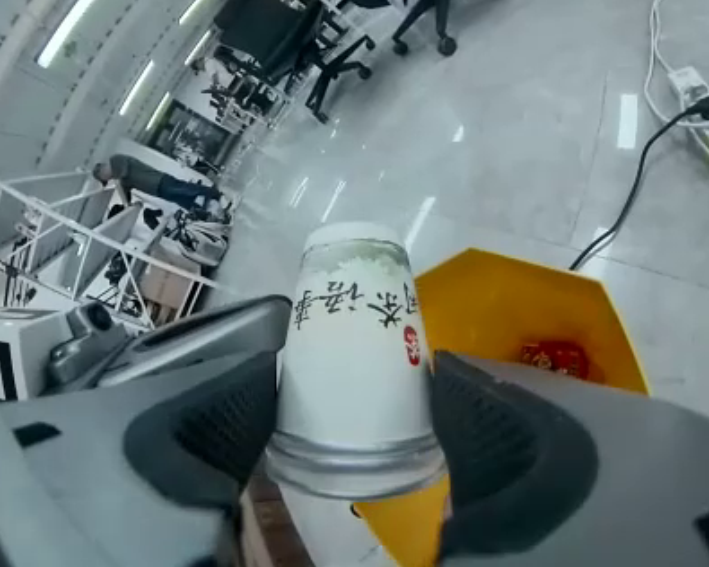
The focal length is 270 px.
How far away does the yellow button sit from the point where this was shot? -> Can't see any yellow button.
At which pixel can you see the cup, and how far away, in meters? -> [354, 323], 0.096m
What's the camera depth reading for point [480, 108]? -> 0.577m.
